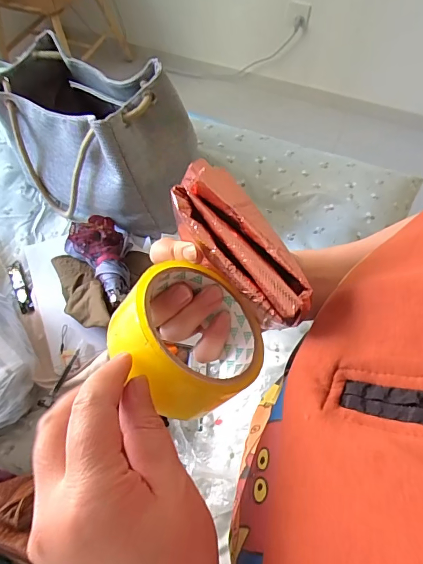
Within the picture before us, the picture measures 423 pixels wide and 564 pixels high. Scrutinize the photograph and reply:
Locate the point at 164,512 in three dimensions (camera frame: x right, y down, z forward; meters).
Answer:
(-0.020, 0.097, 0.169)

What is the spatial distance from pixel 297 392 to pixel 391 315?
58 millimetres

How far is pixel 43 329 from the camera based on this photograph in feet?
2.64

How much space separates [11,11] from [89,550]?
8.246 ft

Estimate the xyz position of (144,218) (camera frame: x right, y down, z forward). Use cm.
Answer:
(-13.9, -13.2, 86.4)

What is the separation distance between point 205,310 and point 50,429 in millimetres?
123

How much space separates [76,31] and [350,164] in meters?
2.13

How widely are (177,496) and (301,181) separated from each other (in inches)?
33.40

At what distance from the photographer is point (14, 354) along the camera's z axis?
65.6 cm

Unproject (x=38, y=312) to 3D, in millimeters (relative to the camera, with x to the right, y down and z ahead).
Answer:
(-350, 62, 830)

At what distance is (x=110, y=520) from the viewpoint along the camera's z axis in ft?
0.51

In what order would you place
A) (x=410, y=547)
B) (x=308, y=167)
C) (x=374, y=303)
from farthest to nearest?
(x=308, y=167)
(x=374, y=303)
(x=410, y=547)

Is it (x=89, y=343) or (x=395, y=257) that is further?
(x=89, y=343)

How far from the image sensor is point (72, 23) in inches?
91.69

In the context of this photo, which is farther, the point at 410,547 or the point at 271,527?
the point at 271,527

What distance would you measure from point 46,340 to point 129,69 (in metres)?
2.13

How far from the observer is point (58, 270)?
856mm

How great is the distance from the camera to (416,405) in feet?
0.55

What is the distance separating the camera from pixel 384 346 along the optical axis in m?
0.19

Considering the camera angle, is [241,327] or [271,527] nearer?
[271,527]

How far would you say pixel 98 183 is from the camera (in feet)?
2.82

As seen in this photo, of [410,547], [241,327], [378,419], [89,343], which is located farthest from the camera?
[89,343]

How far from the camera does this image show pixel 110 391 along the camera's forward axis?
0.19 metres
